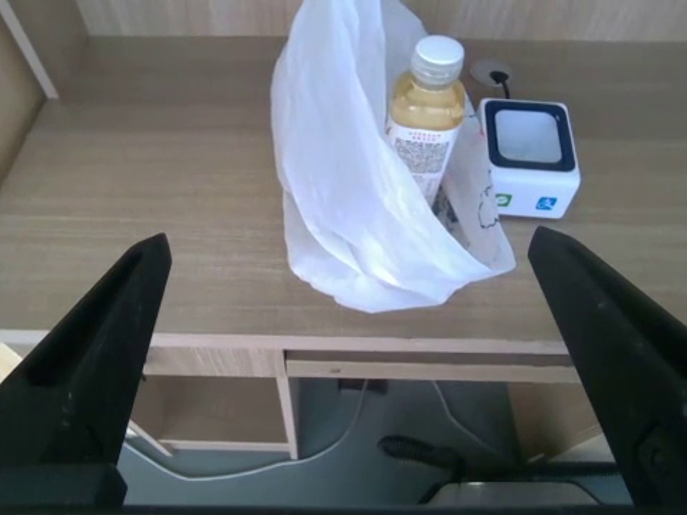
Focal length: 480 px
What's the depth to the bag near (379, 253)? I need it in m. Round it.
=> 0.37
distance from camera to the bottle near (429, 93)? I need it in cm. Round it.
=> 38
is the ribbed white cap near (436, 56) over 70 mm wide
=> No.
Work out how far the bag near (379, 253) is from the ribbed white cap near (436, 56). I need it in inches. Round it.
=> 6
